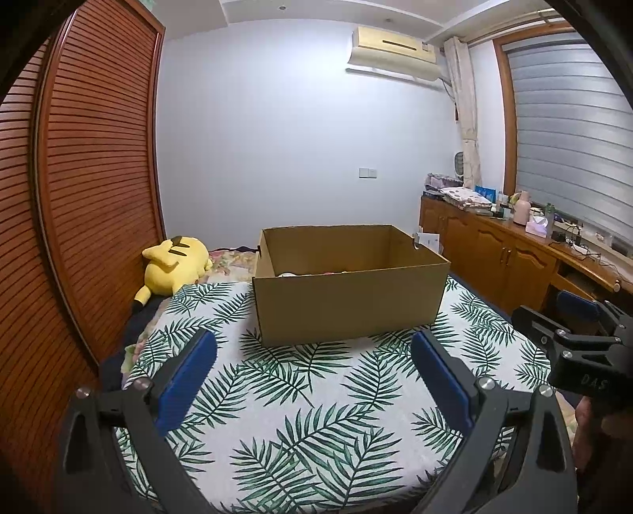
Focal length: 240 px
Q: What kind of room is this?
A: A bedroom
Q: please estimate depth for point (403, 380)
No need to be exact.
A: ~29 cm
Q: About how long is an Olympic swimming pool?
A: About 50 metres
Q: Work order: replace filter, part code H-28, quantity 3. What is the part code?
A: The part code is H-28.
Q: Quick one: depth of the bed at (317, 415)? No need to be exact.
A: ~25 cm
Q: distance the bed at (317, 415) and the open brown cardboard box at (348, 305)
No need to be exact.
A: ~16 cm
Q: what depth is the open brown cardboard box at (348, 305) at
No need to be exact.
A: ~34 cm
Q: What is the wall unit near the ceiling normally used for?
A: It is used to cool or heat the air in a room.
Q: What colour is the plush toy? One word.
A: Yellow
